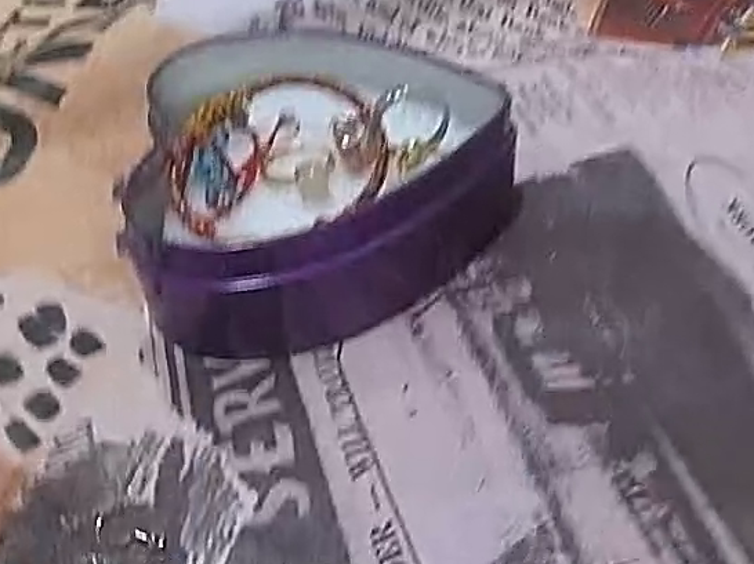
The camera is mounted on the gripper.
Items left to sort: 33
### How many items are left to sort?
33 items

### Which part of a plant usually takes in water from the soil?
The roots usually take in water from the soil.

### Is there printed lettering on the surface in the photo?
Yes, there is printed lettering on the surface.

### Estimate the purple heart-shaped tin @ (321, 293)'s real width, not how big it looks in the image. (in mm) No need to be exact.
100 millimeters

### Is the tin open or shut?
The tin is open, with no lid on top.

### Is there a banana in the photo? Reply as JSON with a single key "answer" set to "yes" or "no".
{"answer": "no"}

